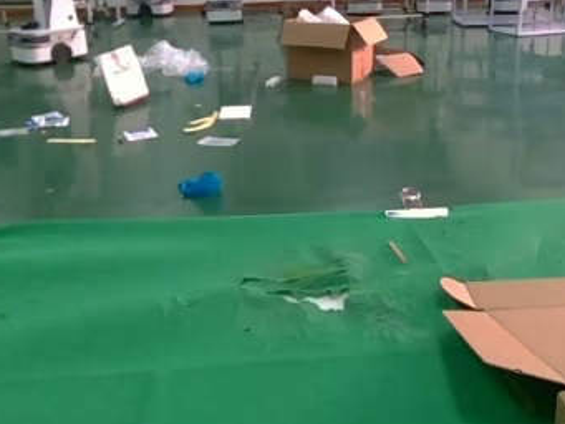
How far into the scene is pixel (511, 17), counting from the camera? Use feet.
Approx. 17.6 ft.
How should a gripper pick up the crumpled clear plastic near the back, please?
Pinch a raised fold of the plastic gently and lift slowly, since it is thin and may slip or snag.
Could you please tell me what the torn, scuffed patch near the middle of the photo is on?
The torn, scuffed patch is on the bright green covering laid over the floor.
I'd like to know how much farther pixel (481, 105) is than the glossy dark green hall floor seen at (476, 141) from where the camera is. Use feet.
Approx. 1.7 ft.
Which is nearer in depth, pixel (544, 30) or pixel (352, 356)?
Pixel (352, 356).
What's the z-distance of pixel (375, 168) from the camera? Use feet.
Approx. 9.6 ft.
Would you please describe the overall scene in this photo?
This looks like a large indoor space with a shiny dark green floor and a brighter green covering in the foreground. Cardboard boxes, clear plastic, blue crumpled items and other litter are scattered about. White wheeled equipment stands in the background.
